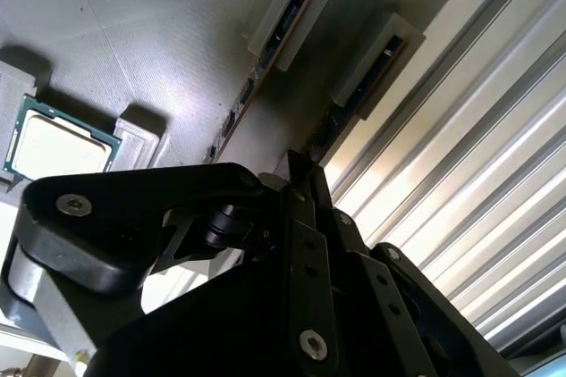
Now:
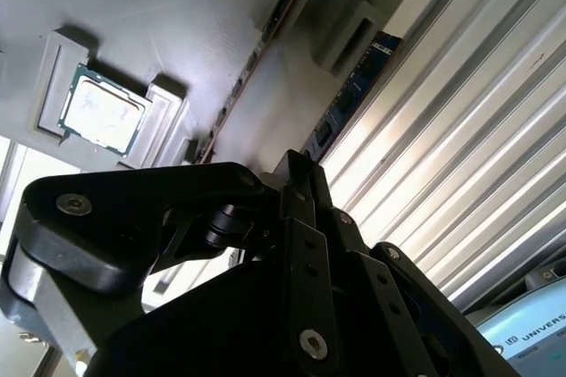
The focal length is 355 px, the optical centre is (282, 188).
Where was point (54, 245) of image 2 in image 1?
on the gripper
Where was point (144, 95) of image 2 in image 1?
[111, 132]
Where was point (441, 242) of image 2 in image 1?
[469, 287]
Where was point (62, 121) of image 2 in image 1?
[8, 164]
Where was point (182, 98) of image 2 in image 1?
[160, 134]
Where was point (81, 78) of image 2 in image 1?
[29, 112]
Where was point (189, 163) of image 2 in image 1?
hidden
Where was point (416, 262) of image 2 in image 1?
hidden
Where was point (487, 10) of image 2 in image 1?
[544, 22]
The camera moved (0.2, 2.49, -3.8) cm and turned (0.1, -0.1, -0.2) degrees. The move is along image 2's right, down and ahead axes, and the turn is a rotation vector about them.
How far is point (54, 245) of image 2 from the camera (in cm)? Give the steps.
In image 1: it moves with the camera, so can't triangulate
Depth by eye ~ 6.6 cm
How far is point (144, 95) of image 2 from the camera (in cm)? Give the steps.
In image 1: (111, 132)
Lens distortion: small
Without the rotation = (111, 132) rotated by (-0.1, 0.1, 0.2) degrees = (112, 132)
Parallax in y = 132 - 95 = 37 px
Pixels from centre = 132 - 188 = -56 px
Depth = (focal length * move down - pixels from centre * move ahead) / parallax = (355 * 2.49 - (-56) * (-3.8)) / 37 = (883.95 - 212.8) / 37 = 671.15 / 37 = 18.1 cm
